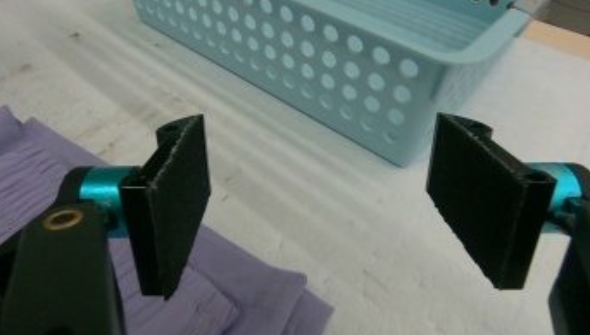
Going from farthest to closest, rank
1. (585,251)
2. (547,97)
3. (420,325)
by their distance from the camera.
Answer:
(547,97)
(420,325)
(585,251)

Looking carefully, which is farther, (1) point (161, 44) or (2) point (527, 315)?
(1) point (161, 44)

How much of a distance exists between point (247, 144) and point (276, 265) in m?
0.083

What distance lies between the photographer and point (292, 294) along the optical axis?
16.2 cm

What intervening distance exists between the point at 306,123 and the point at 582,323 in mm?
192

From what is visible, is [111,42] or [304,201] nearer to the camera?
[304,201]

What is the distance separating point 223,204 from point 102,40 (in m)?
0.207

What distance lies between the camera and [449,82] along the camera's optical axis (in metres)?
0.166

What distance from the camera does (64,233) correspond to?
66 mm

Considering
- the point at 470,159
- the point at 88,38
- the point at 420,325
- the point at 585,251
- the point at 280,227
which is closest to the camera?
the point at 585,251

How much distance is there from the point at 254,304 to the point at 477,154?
0.112 meters

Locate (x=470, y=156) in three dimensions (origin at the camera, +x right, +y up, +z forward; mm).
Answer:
(44, 3, 94)

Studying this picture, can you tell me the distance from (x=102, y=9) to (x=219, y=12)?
0.174m

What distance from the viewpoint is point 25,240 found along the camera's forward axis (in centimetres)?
6.3

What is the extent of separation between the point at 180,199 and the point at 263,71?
0.578ft

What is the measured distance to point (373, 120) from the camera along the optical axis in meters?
0.211

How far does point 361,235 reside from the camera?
0.632 feet

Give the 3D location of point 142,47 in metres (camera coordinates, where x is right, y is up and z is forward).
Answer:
(-0.126, 0.099, 0.303)

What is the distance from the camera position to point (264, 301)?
16.2cm

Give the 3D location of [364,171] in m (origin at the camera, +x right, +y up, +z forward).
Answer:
(0.041, -0.003, 0.220)

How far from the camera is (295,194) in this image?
208mm

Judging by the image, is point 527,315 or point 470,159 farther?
point 527,315

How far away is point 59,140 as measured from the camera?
0.226m
